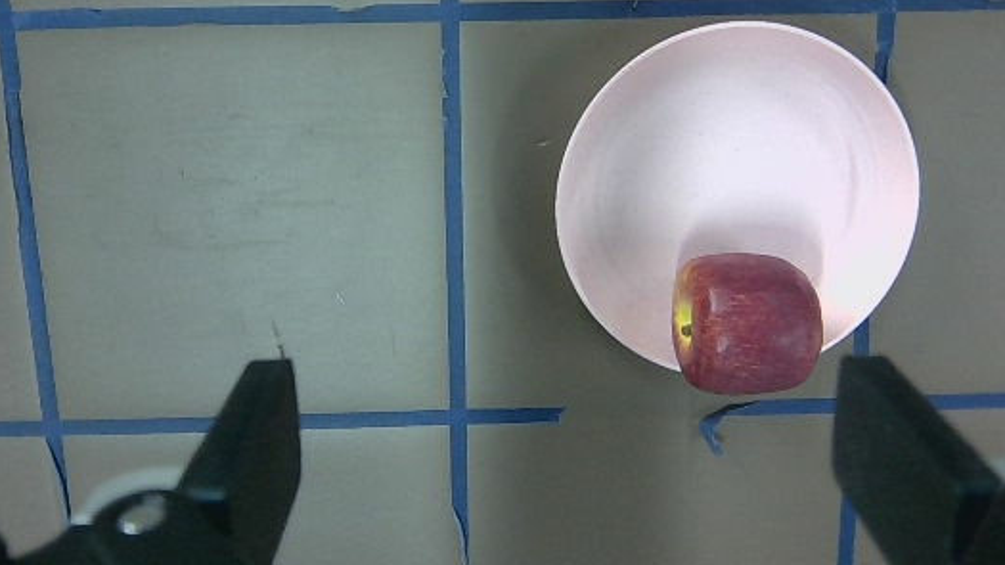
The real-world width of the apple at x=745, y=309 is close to 74 mm.
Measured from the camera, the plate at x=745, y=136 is 490 mm away.
